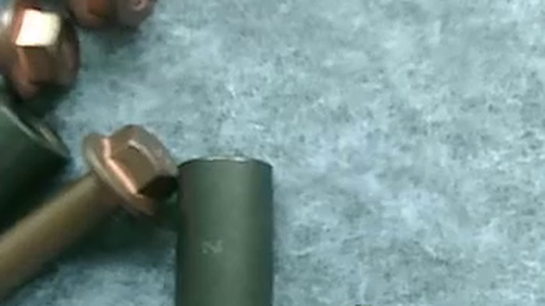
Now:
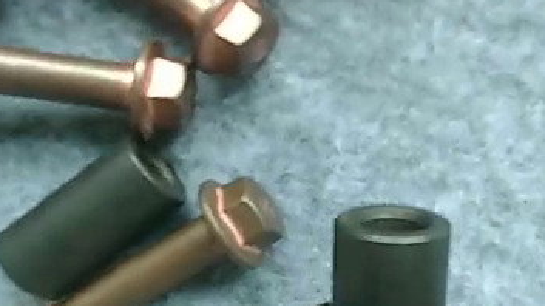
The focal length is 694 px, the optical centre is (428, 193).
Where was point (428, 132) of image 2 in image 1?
[324, 66]
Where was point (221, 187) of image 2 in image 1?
[107, 138]
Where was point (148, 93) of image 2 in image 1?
[18, 41]
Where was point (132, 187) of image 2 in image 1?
[8, 144]
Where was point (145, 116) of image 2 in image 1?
[18, 69]
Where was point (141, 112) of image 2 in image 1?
[13, 65]
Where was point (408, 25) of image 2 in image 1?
out of view
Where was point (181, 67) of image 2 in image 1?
[54, 17]
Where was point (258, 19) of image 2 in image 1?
out of view
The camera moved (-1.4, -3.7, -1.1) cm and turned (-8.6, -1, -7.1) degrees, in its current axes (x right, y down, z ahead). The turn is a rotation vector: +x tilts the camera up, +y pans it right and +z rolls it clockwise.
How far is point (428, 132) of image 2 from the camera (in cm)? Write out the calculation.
In image 1: (324, 66)
Lens distortion: small
Without the rotation = (324, 66) rotated by (8.6, 1, 7.1) degrees = (356, -57)
Parallax in y = -57 - 132 = -189 px
Pixels from centre = -57 - 193 = -250 px
Depth = (focal length × move down - pixels from centre × move ahead) / parallax = (694 × (-3.7) - (-250) × (-1.1)) / (-189) = (-2567.8 - 275) / (-189) = -2842.8 / (-189) = 15.0 cm
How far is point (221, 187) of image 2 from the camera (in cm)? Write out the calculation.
In image 1: (107, 138)
Lens distortion: small
Without the rotation = (107, 138) rotated by (8.6, 1, 7.1) degrees = (129, -8)
Parallax in y = -8 - 187 = -195 px
Pixels from centre = -8 - 193 = -201 px
Depth = (focal length × move down - pixels from centre × move ahead) / parallax = (694 × (-3.7) - (-201) × (-1.1)) / (-195) = (-2567.8 - 221.1) / (-195) = -2788.9 / (-195) = 14.3 cm
